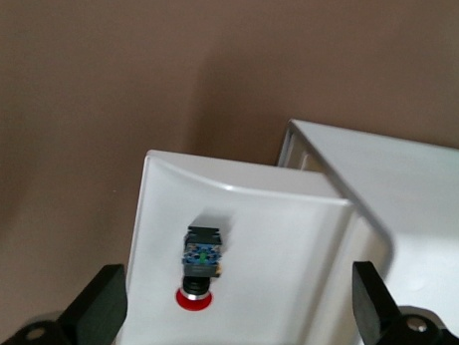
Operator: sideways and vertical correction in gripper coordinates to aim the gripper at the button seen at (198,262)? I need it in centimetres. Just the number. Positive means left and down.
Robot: [+5.5, +10.1]
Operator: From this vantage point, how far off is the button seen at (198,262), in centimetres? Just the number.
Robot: 38.9
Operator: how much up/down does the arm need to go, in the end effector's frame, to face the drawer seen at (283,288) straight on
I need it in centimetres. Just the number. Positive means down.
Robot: +16.4
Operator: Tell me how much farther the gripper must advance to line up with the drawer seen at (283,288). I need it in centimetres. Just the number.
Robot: 27.8
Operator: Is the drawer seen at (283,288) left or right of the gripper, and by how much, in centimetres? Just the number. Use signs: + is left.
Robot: -3.5
